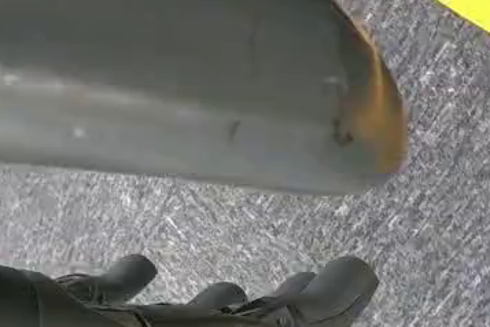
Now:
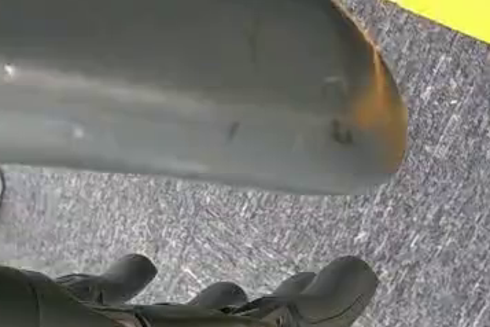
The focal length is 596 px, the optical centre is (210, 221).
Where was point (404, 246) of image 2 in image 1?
[382, 225]
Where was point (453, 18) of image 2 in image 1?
[463, 4]
